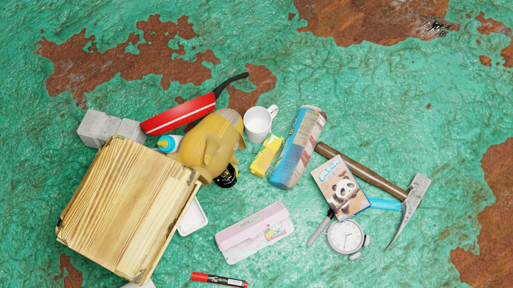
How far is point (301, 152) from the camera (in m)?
1.120
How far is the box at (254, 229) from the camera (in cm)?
112.7
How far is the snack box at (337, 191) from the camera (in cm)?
110.2
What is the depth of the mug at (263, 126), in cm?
117.5
